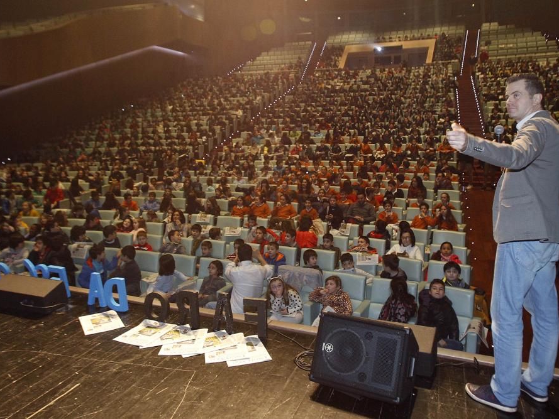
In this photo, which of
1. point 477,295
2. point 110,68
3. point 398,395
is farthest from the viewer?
point 110,68

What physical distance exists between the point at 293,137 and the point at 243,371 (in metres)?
9.49

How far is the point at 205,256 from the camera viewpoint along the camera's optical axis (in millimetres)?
5338

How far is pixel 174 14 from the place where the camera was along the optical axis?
54.3 feet

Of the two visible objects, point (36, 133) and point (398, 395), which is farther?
point (36, 133)

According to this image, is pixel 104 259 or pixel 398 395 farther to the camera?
pixel 104 259

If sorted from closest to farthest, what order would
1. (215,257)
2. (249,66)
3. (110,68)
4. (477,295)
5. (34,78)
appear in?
(477,295), (215,257), (34,78), (110,68), (249,66)

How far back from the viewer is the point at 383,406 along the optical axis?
91.6 inches

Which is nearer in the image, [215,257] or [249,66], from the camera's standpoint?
[215,257]

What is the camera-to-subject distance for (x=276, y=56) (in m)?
21.4

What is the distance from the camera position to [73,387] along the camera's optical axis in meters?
2.51

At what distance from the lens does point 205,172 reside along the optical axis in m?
9.97

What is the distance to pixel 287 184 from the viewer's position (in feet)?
27.4

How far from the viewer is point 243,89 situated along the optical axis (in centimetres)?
1584

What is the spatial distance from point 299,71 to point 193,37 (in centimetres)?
416

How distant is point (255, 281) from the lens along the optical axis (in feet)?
13.3

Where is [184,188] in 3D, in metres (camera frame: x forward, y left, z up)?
(8.39, 1.66, 0.37)

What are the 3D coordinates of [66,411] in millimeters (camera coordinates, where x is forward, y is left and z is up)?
(2291, 1018, -969)

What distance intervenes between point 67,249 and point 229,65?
57.3ft

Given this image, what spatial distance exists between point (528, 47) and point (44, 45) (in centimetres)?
1599

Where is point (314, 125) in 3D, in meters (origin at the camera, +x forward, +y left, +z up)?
(12.21, -0.87, 2.10)

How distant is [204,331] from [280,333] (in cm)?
50

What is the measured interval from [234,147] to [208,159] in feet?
2.33
